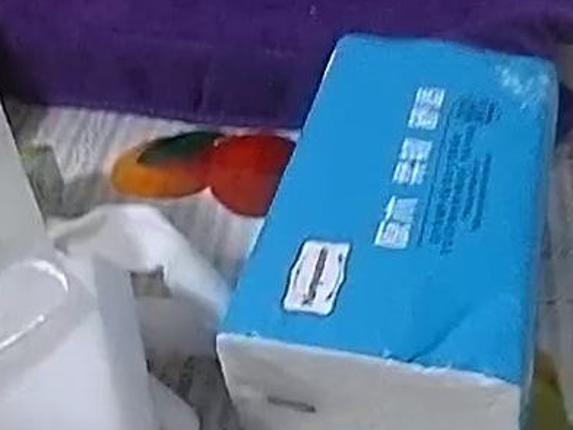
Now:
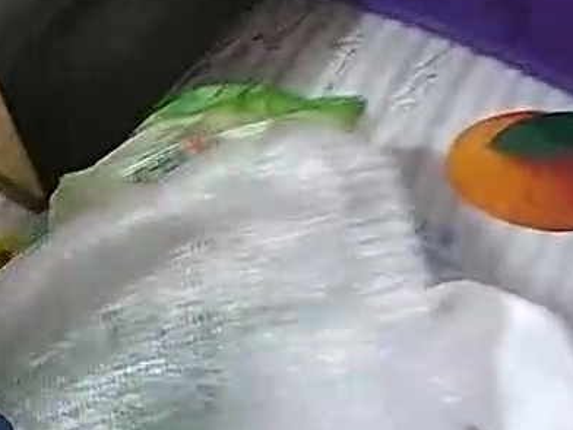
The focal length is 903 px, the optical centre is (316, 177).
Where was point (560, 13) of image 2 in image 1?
[162, 72]
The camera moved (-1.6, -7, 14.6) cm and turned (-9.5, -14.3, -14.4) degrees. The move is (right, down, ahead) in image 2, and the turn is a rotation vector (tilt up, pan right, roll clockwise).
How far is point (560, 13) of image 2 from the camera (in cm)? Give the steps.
In image 1: (162, 72)
Lens distortion: too large to triangulate
Depth by eye ≈ 24.0 cm
